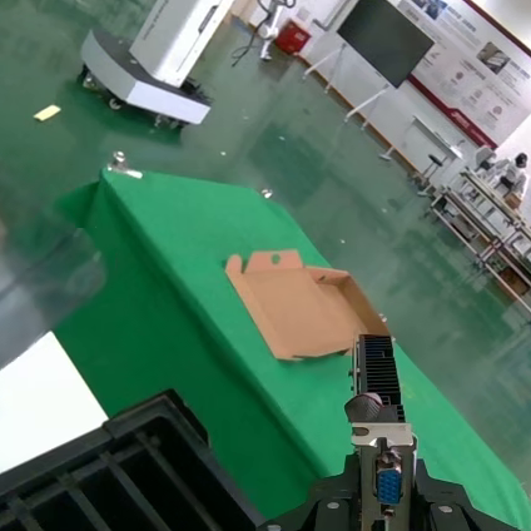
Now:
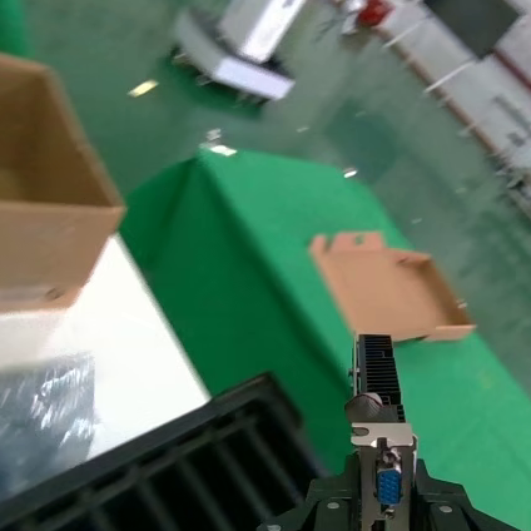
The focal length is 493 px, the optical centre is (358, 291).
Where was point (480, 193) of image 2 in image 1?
[404, 213]
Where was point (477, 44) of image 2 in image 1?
[393, 71]
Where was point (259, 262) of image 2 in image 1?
[172, 284]
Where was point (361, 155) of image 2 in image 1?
[285, 179]
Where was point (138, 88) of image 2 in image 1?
[42, 112]
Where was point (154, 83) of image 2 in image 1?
[58, 107]
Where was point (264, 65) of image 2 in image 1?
[180, 90]
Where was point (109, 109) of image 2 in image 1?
[9, 134]
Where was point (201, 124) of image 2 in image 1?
[112, 149]
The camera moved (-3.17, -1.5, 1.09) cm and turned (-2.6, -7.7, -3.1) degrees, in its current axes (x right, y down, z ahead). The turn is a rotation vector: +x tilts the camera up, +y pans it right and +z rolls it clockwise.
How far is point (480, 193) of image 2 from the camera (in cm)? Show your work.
Same point in image 1: (404, 213)
Lens distortion: small
Corrected for the turn = (404, 213) rotated by (2.6, 7.7, 3.1) degrees = (478, 192)
Disparity in x = 478 - 480 = -2 px, too small to triangulate
Depth by eye ≈ 652.3 cm
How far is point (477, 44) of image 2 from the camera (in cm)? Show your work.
Same point in image 1: (393, 71)
Lens distortion: small
Corrected for the turn = (393, 71) rotated by (2.6, 7.7, 3.1) degrees = (475, 43)
Disparity in x = 475 - 477 = -2 px, too small to triangulate
Depth by eye ≈ 766.8 cm
